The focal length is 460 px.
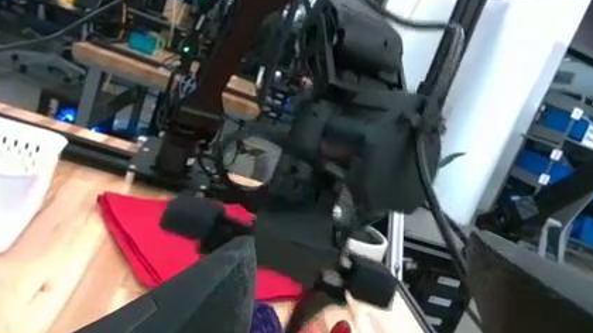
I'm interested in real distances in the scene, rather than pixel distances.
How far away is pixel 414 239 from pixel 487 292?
2.636ft

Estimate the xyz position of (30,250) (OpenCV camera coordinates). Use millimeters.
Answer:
(-258, 82, 452)

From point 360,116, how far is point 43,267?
0.334 meters

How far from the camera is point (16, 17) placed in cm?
410.5

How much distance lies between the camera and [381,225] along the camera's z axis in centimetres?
77.4

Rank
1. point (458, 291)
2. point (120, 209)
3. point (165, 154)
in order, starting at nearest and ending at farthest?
point (120, 209), point (165, 154), point (458, 291)

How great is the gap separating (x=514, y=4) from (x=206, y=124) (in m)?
4.651

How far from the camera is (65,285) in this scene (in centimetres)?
41.9

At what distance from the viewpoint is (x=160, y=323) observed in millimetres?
65

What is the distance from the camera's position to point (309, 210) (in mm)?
307

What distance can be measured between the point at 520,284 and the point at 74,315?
0.394m

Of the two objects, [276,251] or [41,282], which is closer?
[276,251]

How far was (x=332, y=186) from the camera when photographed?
1.000 feet

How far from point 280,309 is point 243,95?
1674 millimetres

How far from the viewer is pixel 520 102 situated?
14.960ft

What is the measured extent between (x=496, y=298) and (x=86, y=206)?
57.1 cm

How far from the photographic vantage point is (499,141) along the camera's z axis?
466.5 cm

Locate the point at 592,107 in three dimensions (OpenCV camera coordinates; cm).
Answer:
(316.0, -62.7, 471.1)

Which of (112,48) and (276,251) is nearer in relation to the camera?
(276,251)

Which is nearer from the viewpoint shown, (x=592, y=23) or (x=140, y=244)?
(x=140, y=244)

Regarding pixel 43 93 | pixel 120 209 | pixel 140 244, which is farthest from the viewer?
pixel 43 93

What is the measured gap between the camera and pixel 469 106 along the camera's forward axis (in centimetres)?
474.4

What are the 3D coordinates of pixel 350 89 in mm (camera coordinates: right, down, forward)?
(37, -52, 309)
